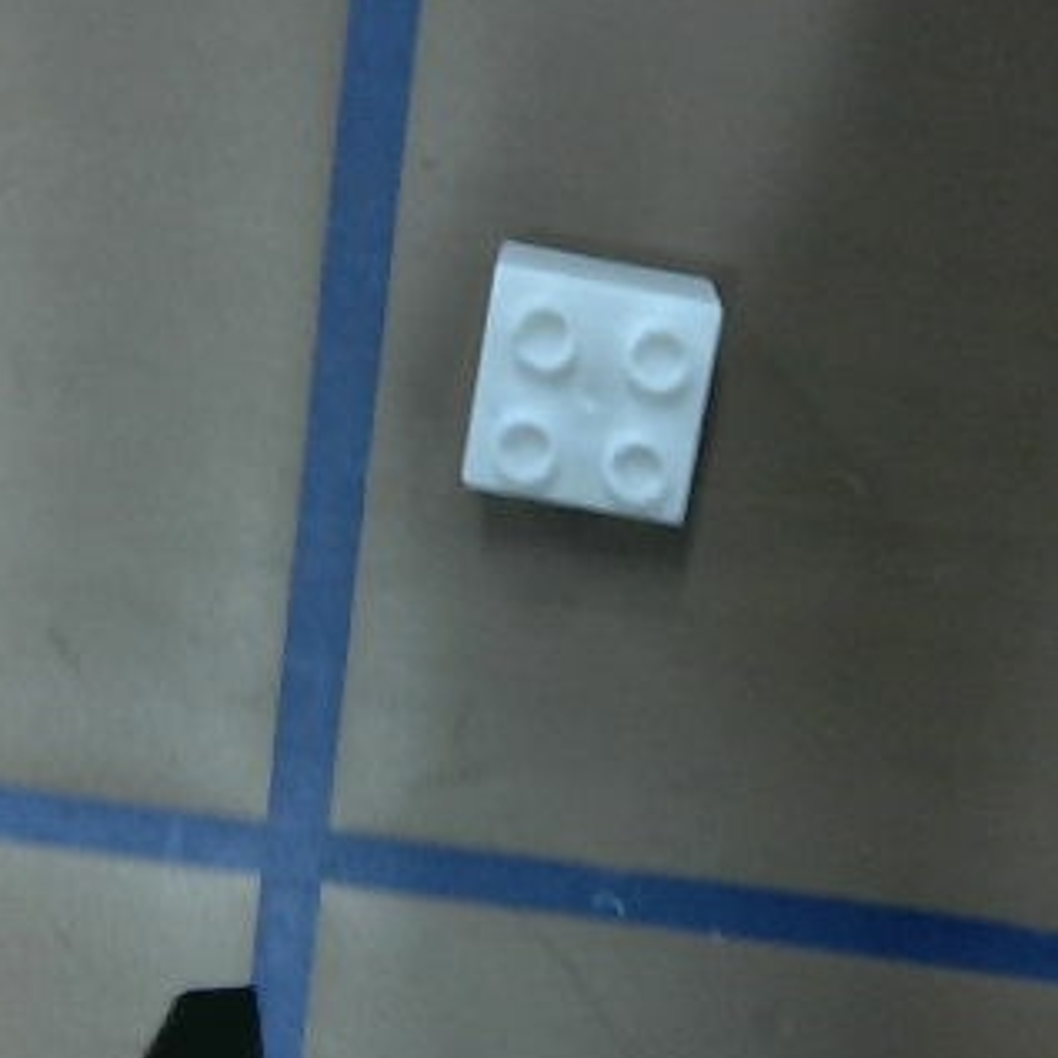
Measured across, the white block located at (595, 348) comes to 3.1 centimetres.
